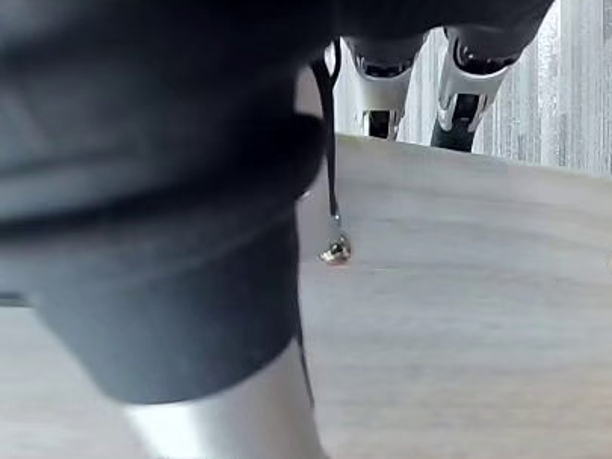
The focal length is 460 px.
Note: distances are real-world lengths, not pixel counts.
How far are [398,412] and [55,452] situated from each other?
0.068 metres

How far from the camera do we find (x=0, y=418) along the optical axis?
3.05 inches

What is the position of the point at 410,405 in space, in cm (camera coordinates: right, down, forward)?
(2.4, 4.0, 10.0)

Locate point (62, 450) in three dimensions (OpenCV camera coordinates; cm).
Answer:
(-4.3, 3.9, 7.8)

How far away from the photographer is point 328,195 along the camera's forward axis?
0.350 ft

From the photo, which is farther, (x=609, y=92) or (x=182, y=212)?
(x=609, y=92)

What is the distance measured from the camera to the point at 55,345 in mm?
84

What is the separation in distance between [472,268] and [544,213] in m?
0.030

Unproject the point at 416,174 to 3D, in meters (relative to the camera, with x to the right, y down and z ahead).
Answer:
(0.028, -0.014, 0.119)

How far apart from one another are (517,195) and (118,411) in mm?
112

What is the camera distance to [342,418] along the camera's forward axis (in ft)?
0.315

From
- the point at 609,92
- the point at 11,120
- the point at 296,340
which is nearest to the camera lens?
the point at 11,120

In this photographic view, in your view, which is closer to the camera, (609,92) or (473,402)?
(473,402)

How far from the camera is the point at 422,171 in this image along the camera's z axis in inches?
4.71

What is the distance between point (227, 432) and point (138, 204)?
0.032 metres

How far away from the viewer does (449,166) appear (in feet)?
0.402

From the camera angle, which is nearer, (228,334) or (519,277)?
(228,334)

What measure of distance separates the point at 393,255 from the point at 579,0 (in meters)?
1.045

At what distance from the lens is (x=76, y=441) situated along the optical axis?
79mm

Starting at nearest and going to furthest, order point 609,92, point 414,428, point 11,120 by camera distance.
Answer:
1. point 11,120
2. point 414,428
3. point 609,92

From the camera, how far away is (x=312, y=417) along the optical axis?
7.2cm

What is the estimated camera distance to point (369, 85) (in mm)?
150
